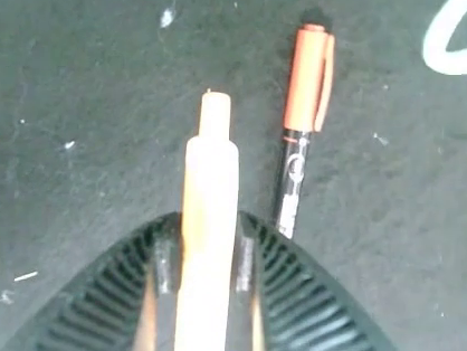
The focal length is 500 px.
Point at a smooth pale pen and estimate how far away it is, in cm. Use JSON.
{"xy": [206, 179], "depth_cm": 12.3}
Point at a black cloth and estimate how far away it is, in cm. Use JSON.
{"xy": [6, 55], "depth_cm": 18.5}
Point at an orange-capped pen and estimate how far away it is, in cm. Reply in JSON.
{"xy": [301, 133], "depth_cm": 21.5}
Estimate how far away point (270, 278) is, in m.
0.106
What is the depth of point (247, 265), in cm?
12.1
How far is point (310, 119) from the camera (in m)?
0.213
